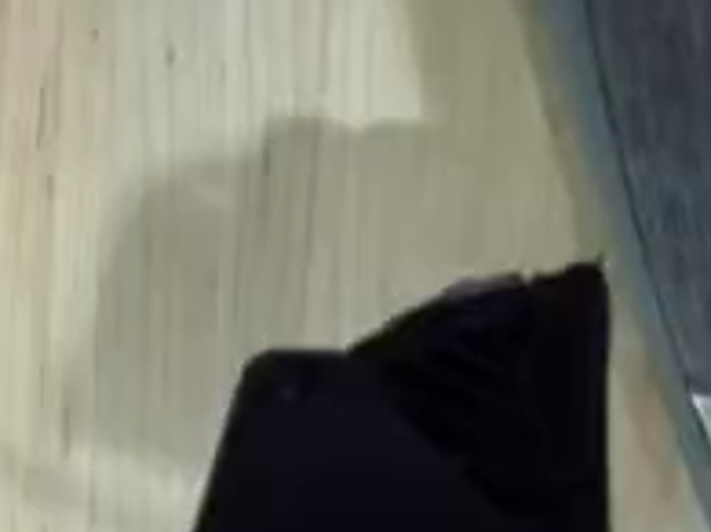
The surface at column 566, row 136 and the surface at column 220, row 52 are 80 millimetres apart.
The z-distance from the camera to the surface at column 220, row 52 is 306 millimetres.
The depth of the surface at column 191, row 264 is 316 millimetres.
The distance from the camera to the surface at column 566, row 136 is 306 millimetres.
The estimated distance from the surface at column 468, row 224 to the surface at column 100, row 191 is 83 millimetres.
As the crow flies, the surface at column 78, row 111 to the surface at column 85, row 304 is 44 millimetres.
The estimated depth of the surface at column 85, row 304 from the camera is 319 millimetres.
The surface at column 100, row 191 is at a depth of 314 millimetres.
